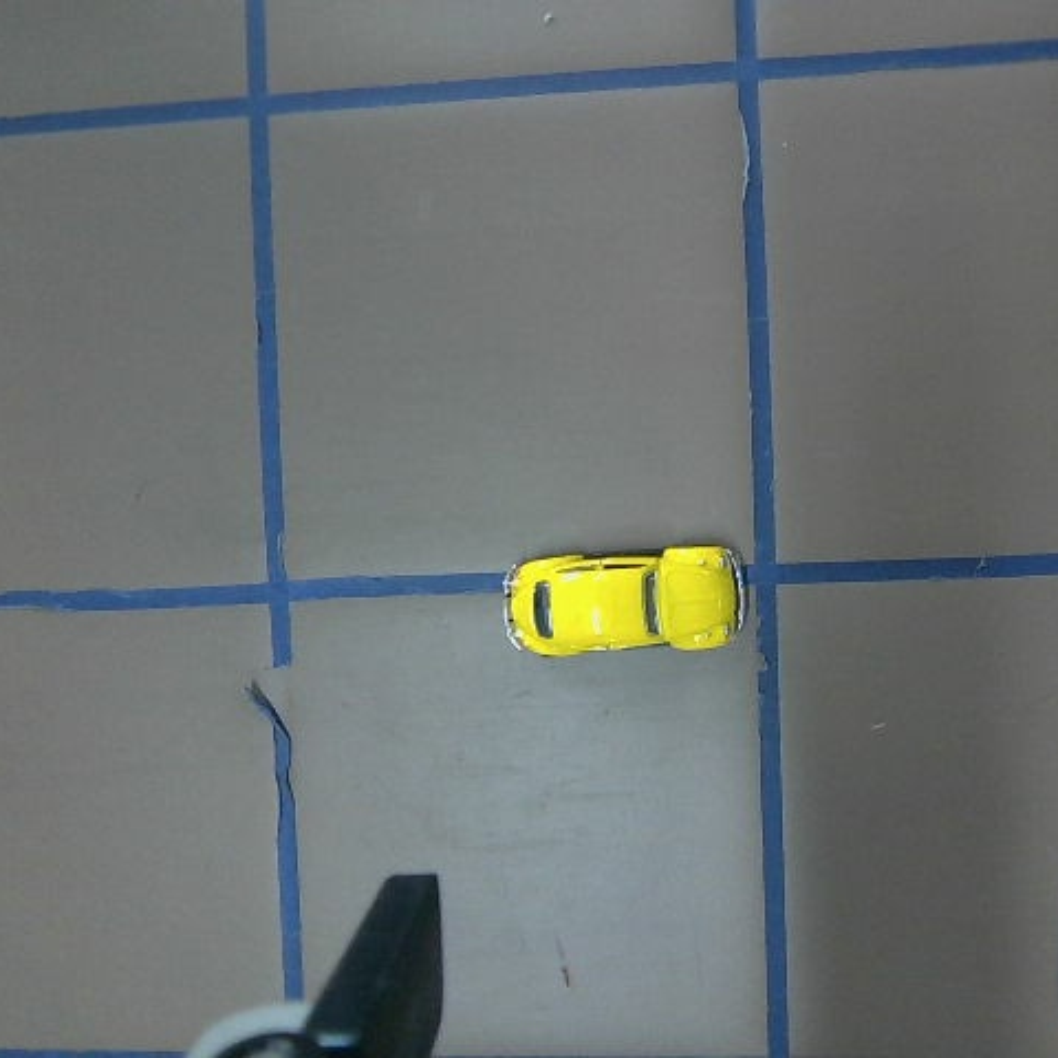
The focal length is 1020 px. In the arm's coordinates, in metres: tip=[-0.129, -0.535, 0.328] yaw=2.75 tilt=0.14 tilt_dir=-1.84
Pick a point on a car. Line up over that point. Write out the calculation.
Car: pixel (620, 602)
Going straight down, the gripper lands at: (710, 672)
Offset right in the picture: about -0.040 m
Offset up in the picture: about 0.037 m
Picture right, in the arm's axes = (cos(yaw), sin(yaw)) = (cos(2.75), sin(2.75)) = (-0.924, 0.382)
Picture up, in the arm's axes = (-sin(yaw), cos(yaw)) = (-0.382, -0.924)
Move = offset right * picture right + offset up * picture up = -0.040 * (-0.924, 0.382) + 0.037 * (-0.382, -0.924) = (0.023, -0.049) m
Goal = tip + move = (-0.129, -0.535) + (0.023, -0.049) = (-0.106, -0.584) m
Length of the move = sqrt(0.023^2 + (-0.049)^2) = 0.054 m
Lined up before the move (within 0.02 m)? 0.054 >= 0.02, so no
